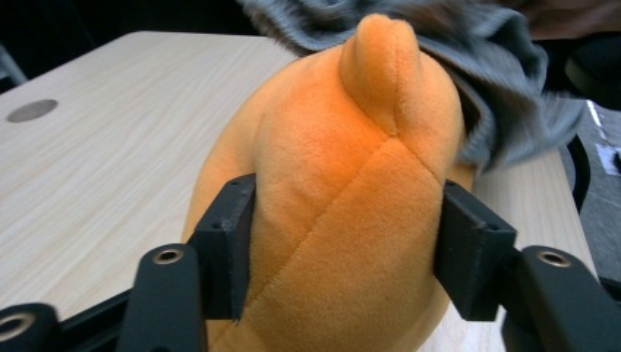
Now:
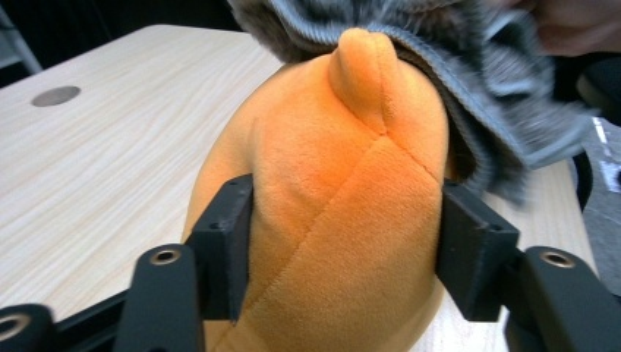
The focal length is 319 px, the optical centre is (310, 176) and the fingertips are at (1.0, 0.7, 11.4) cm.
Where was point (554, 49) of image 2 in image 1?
[554, 33]
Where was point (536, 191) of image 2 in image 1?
[529, 181]
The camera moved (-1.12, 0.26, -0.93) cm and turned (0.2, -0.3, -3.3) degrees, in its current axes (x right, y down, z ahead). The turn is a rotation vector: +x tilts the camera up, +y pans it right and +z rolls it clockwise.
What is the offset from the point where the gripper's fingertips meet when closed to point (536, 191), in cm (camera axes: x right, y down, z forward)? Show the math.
In image 1: (529, 181)
Lens distortion: small
Without the rotation = (529, 181) rotated by (-0.2, 0.3, 3.3) degrees = (531, 195)
Parallax in x = 531 − 536 = -5 px, too small to triangulate
Estimated depth ≈ 23.1 cm
Right of the camera ≈ 16.6 cm
Down from the camera ≈ 1.1 cm
From the fingertips = (right, down, depth) − fingertips = (16.6, 1.1, 23.1) − (1.0, 0.7, 11.4) = (15.6, 0.4, 11.7) cm
Is that point where the fingertips would close? no
